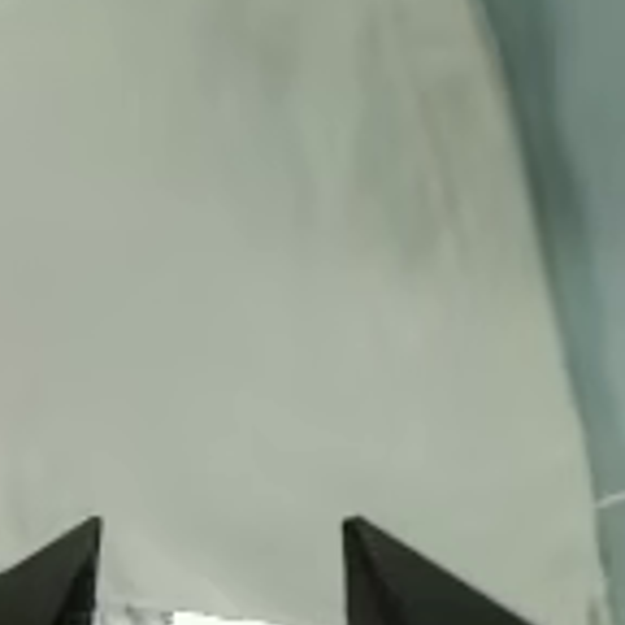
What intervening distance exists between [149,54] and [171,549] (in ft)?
0.511

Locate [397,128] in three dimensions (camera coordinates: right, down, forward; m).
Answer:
(0.019, -0.041, 0.228)

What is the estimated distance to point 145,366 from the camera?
0.299 m

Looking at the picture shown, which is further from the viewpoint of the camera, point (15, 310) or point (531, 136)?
point (15, 310)

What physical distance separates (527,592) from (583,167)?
104mm

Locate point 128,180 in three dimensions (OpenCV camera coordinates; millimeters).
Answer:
(-52, -38, 280)

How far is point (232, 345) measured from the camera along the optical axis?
276mm

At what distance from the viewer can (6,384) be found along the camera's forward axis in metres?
0.342

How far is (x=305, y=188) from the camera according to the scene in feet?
0.810

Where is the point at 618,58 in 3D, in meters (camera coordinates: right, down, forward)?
(0.058, -0.048, 0.199)

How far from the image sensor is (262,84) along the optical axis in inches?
9.63

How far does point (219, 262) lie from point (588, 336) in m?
0.100

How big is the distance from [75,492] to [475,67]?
0.671ft

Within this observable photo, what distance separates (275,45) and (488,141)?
0.058m

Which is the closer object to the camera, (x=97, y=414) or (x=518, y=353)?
(x=518, y=353)

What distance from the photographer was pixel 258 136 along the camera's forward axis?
0.821ft

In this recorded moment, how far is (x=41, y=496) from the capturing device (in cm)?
35.1

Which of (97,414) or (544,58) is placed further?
(97,414)

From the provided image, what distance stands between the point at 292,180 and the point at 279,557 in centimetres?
11.3

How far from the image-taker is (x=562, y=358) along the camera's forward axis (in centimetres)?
22.3

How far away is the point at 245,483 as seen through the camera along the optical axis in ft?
0.950
